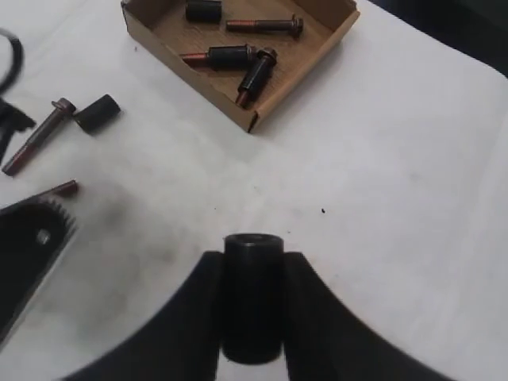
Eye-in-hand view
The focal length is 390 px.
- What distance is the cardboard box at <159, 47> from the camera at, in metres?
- 0.33 metres.
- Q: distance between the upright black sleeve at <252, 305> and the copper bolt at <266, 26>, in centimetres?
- 33 centimetres.
